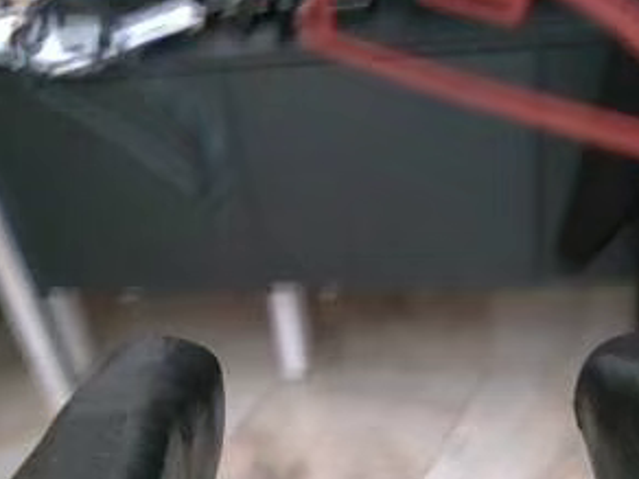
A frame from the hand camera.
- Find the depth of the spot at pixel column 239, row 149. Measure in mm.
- 1152 millimetres
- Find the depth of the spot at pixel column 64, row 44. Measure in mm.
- 1122 millimetres
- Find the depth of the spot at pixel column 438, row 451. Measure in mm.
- 1225 millimetres
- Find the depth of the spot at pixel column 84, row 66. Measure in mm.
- 1109 millimetres
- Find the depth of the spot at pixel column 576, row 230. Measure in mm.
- 773 millimetres
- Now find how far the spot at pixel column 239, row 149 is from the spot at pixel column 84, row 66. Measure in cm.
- 21.0 centimetres
